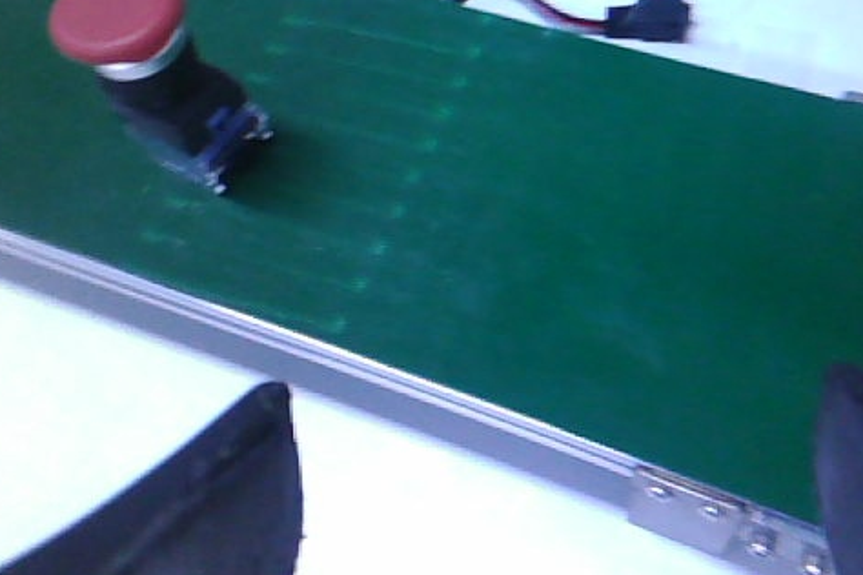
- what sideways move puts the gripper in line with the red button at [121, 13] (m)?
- Looks like 0.119 m left.
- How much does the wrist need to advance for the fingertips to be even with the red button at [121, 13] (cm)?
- 14.6 cm more.
